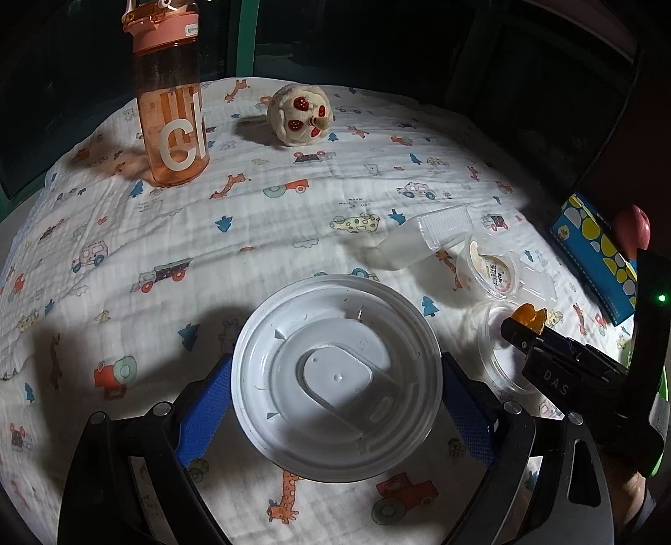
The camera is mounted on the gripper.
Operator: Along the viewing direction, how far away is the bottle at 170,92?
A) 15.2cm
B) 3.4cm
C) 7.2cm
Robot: A)
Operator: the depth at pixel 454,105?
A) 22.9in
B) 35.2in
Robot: A)
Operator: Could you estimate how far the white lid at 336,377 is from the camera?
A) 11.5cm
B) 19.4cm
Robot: A)
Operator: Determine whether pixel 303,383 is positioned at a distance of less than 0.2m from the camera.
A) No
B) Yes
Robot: B)
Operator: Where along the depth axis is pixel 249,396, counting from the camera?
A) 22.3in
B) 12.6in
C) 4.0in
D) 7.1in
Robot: C)
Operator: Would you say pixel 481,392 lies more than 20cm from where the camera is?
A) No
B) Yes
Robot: A)
